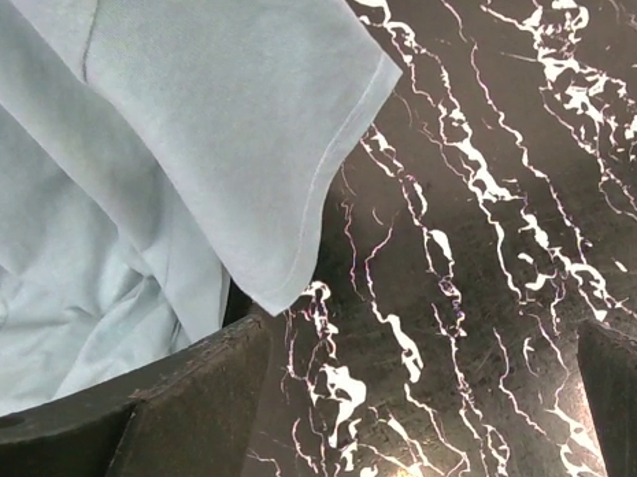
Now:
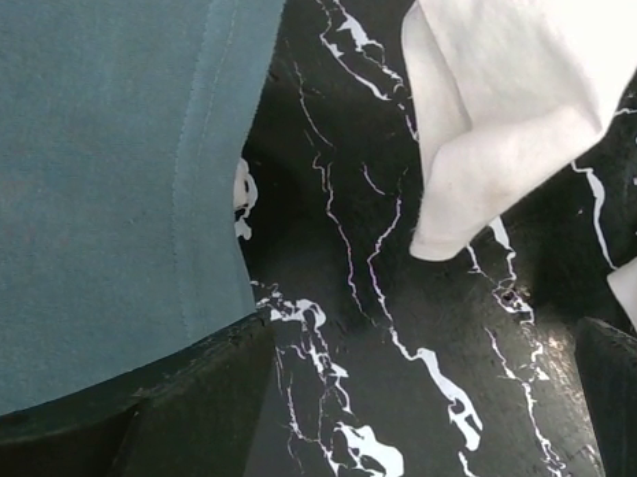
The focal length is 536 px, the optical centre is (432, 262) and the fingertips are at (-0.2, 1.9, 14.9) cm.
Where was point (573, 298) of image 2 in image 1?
[484, 288]
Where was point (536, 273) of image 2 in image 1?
[464, 273]
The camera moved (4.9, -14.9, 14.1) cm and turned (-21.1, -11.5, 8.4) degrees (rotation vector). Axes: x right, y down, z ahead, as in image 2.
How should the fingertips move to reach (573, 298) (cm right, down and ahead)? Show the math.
Same point in image 1: (484, 288)
Lens distortion: small
With the camera's turn undone = (484, 288) rotated by (21.1, 11.5, -8.4) degrees = (591, 64)
Parallax in y = 64 - 298 = -234 px
Pixels from centre = 64 - 262 = -198 px
Depth = (focal length * move down - pixels from centre * move ahead) / parallax = (536 * (-14.9) - (-198) * 14.1) / (-234) = (-7986.4 - (-2791.8)) / (-234) = -5194.6 / (-234) = 22.2 cm
Right of the camera = (x - centre x) * depth / focal length = (573 - 432) * 22.2 / 536 = 5.8 cm
Down from the camera = (y - centre y) * depth / focal length = (298 - 262) * 22.2 / 536 = 1.5 cm
Offset = (right, down, depth) - fingertips = (5.8, 1.5, 22.2) - (-0.2, 1.9, 14.9) = (6.0, -0.4, 7.3) cm
Would closing now pinch that exact spot? no
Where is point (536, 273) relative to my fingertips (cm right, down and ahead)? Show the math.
Same point in image 1: (464, 273)
Lens distortion: small
With the camera's turn undone = (464, 273) rotated by (21.1, 11.5, -8.4) degrees = (567, 50)
Parallax in y = 50 - 273 = -223 px
Pixels from centre = 50 - 262 = -212 px
Depth = (focal length * move down - pixels from centre * move ahead) / parallax = (536 * (-14.9) - (-212) * 14.1) / (-223) = (-7986.4 - (-2989.2)) / (-223) = -4997.2 / (-223) = 22.4 cm
Right of the camera = (x - centre x) * depth / focal length = (536 - 432) * 22.4 / 536 = 4.3 cm
Down from the camera = (y - centre y) * depth / focal length = (273 - 262) * 22.4 / 536 = 0.5 cm
Offset = (right, down, depth) - fingertips = (4.3, 0.5, 22.4) - (-0.2, 1.9, 14.9) = (4.5, -1.4, 7.5) cm
Would closing now pinch that exact spot? no
